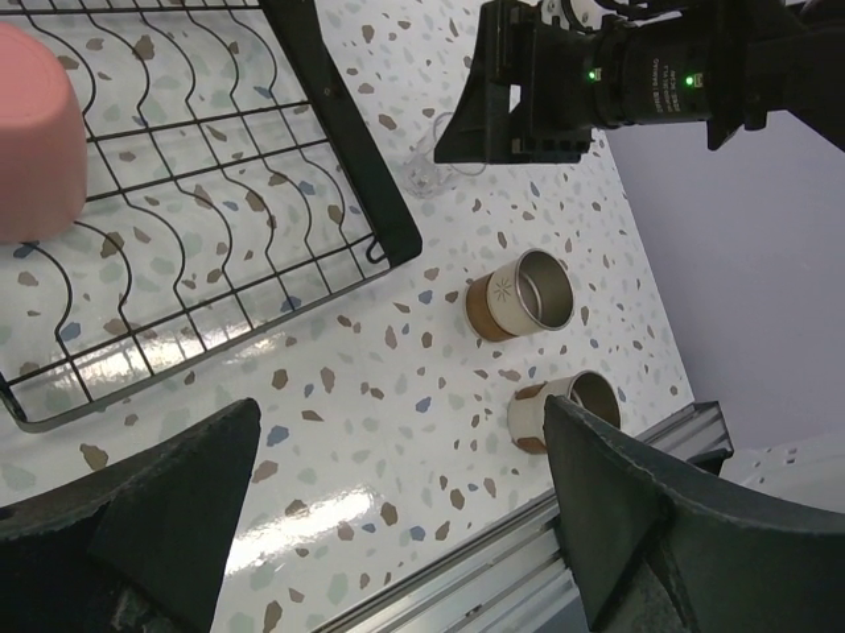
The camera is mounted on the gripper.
**Which side edge of the image does the pink cup located at x=42, y=131 fail to be nearer to than the tan cup located at x=503, y=297, right or left?
1. left
2. right**
2. right

**Would moving the tan cup located at x=503, y=297 a bit to the right, as the camera sees it, bring it sideways closer to the pink cup located at x=42, y=131?
1. no
2. yes**
1. no

**Which of the pink cup located at x=42, y=131 or the tan cup located at x=503, y=297 leaves more empty space between itself and the top of the image?
1. the tan cup
2. the pink cup**
1. the tan cup

